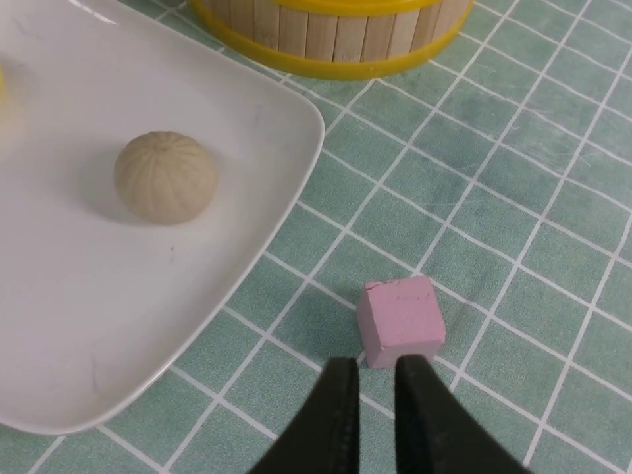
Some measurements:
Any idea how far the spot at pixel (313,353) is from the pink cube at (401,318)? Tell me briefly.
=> Around 4.8 centimeters.
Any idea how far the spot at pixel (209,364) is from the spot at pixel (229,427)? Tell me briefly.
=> Around 3.1 centimeters.
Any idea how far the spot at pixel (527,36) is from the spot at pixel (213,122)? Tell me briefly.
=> Around 23.1 centimeters.
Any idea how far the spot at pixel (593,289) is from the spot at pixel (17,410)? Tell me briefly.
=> Around 29.0 centimeters.
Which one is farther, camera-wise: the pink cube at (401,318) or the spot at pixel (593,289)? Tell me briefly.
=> Looks like the spot at pixel (593,289).
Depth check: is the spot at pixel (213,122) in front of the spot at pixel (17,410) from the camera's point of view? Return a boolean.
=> False
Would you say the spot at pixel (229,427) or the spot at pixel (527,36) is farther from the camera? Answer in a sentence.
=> It's the spot at pixel (527,36).
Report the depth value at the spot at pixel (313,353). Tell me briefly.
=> Roughly 28.8 centimeters from the viewpoint.
